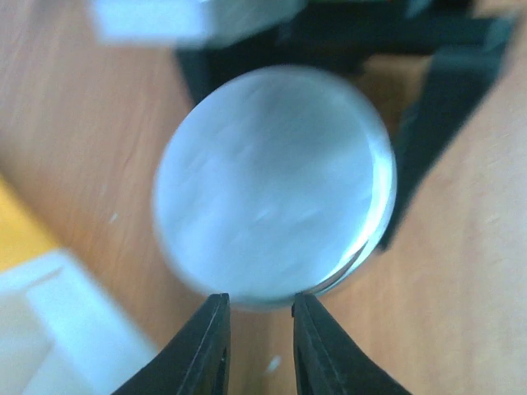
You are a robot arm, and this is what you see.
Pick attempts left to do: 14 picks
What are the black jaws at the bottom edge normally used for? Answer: gripping and picking up objects
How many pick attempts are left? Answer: 14 picks
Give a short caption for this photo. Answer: Gripper near a blurry round silvery object
From this vantage point, how far off is the object @ <272, 190>? Answer: 4.1 inches.
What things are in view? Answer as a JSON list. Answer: ["round silvery-grey object", "black gripper jaws", "dark object behind the round one", "pale object at the top", "white object at the lower left", "yellow object at the left edge", "brown wood-look surface"]
Any idea how wide the object @ <272, 190> is? Answer: 3.3 inches.
